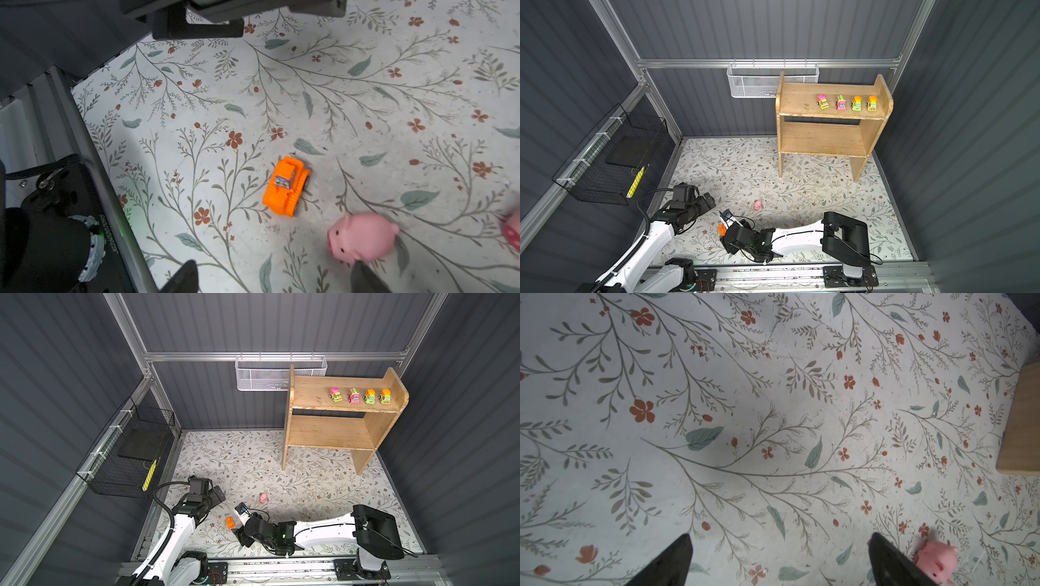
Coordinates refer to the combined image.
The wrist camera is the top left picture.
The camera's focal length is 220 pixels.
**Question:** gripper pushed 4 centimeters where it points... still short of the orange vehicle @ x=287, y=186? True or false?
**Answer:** true

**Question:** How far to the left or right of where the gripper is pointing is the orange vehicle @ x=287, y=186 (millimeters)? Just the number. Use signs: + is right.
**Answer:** +12

